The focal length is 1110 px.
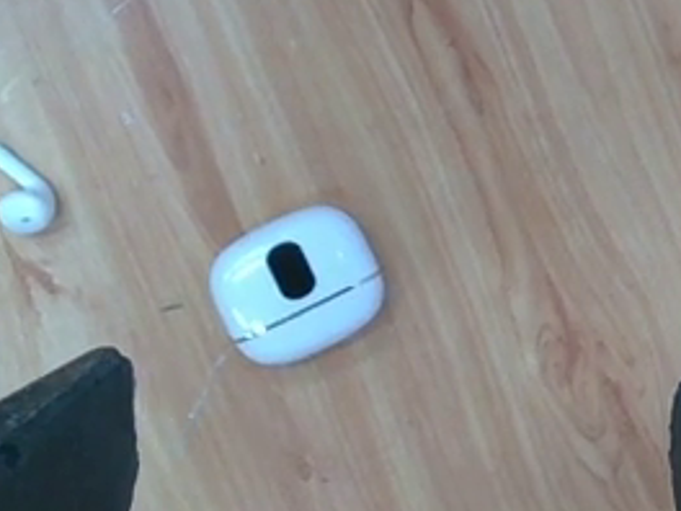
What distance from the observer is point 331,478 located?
390 mm

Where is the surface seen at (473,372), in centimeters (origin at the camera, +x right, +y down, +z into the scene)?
(4.8, 4.2, 39.2)

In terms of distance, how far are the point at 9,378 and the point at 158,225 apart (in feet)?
0.230

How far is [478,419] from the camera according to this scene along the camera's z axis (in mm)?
393

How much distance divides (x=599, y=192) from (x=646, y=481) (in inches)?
4.25

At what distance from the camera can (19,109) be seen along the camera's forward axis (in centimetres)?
37.4

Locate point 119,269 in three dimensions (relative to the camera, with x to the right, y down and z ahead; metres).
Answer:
(-0.073, 0.005, 0.380)

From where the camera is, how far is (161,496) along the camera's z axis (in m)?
0.385

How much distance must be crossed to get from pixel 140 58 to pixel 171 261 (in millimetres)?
69

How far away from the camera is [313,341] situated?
0.364 m

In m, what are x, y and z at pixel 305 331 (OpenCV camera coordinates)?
(-0.010, 0.025, 0.363)

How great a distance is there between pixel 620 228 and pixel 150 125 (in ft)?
0.553

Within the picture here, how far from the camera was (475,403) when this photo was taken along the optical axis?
393 millimetres

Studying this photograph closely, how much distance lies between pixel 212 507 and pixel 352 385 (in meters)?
0.063

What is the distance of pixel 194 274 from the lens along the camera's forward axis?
382 mm

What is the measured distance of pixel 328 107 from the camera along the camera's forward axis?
0.383 metres

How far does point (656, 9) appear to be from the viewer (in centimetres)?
39.2

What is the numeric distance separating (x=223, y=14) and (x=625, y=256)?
6.51 inches
